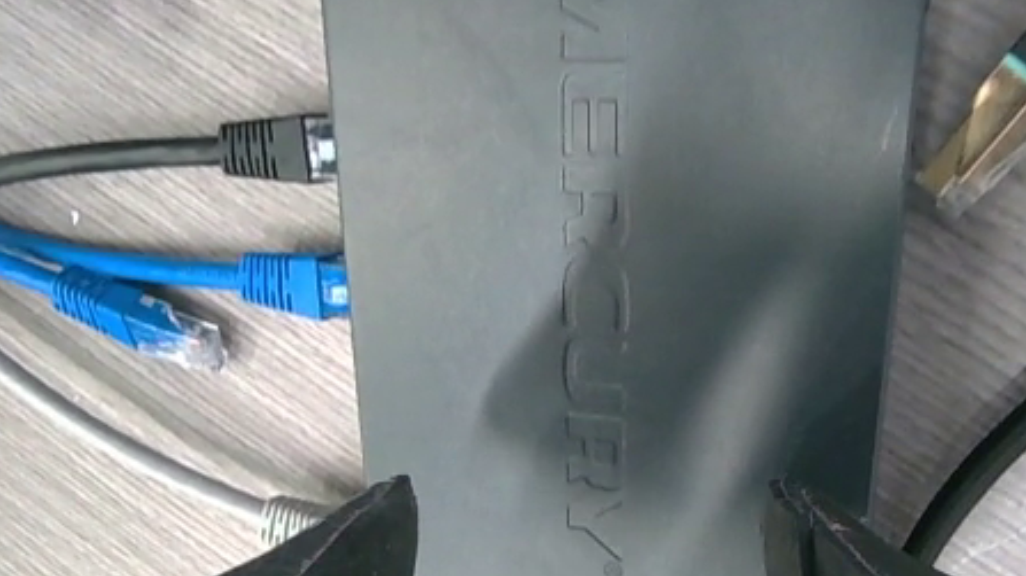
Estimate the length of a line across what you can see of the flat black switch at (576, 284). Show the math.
Actual size ≈ 9.7 cm
Opposite edges: (350, 284), (891, 284)
Apparent size = 891 - 350 = 541 px
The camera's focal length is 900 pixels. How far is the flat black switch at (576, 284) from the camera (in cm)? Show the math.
Distance from the camera = focal length × actual size / apparent size = 900 × 9.7 / 541 = 16.1 cm
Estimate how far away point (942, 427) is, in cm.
16.8
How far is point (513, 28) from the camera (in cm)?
14.4
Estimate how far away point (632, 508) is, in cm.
16.4
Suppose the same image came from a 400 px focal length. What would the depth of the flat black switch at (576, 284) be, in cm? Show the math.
Distance from the camera = focal length × actual size / apparent size = 400 × 9.7 / 541 = 7.2 cm
